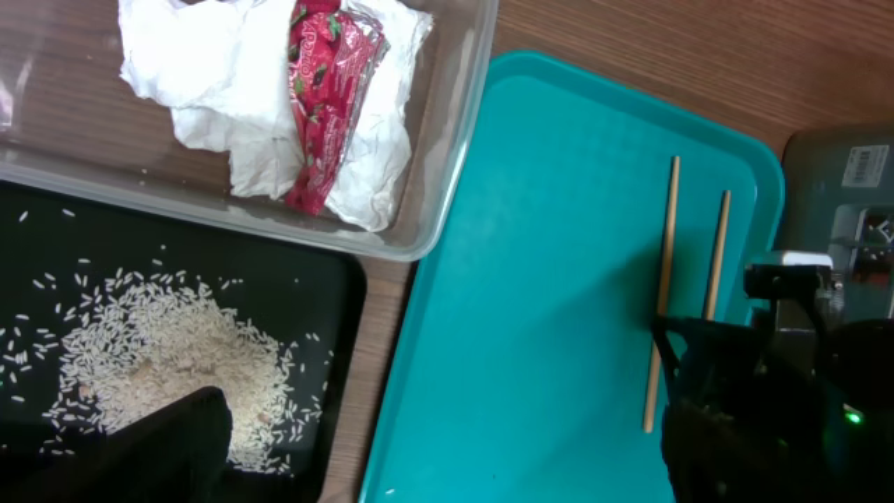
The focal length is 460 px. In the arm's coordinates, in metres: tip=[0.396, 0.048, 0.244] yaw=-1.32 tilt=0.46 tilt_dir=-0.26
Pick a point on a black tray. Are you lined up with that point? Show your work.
Black tray: pixel (116, 236)
Going straight down, the gripper lands at: (366, 279)
Gap right in the image ≈ -0.162 m
Gap up in the image ≈ 0.031 m
Image right, in the arm's axes = (cos(yaw), sin(yaw)) = (cos(-1.32), sin(-1.32)) = (0.248, -0.969)
Image up, in the arm's axes = (-sin(yaw), cos(yaw)) = (0.969, 0.248)
Move = gap right × image right + gap up × image up = -0.162 × (0.248, -0.969) + 0.031 × (0.969, 0.248) = (-0.010, 0.165) m
Target = tip + move = (0.396, 0.048) + (-0.010, 0.165) = (0.386, 0.213) m
Length of the move = √((-0.010)² + 0.165²) = 0.165 m
Lined up (within 0.02 m)? 0.165 ≥ 0.02, so no
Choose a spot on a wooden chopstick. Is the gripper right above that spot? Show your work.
Wooden chopstick: pixel (675, 169)
Going straight down, the gripper lands at: (366, 279)
Gap right in the image ≈ 0.261 m
Gap up in the image ≈ 0.091 m
Image right, in the arm's axes = (cos(yaw), sin(yaw)) = (cos(-1.32), sin(-1.32)) = (0.248, -0.969)
Image up, in the arm's axes = (-sin(yaw), cos(yaw)) = (0.969, 0.248)
Move = gap right × image right + gap up × image up = 0.261 × (0.248, -0.969) + 0.091 × (0.969, 0.248) = (0.153, -0.230) m
Target = tip + move = (0.396, 0.048) + (0.153, -0.230) = (0.549, -0.182) m
Length of the move = √(0.153² + (-0.230)²) = 0.276 m
Lined up (within 0.02 m)? 0.276 ≥ 0.02, so no
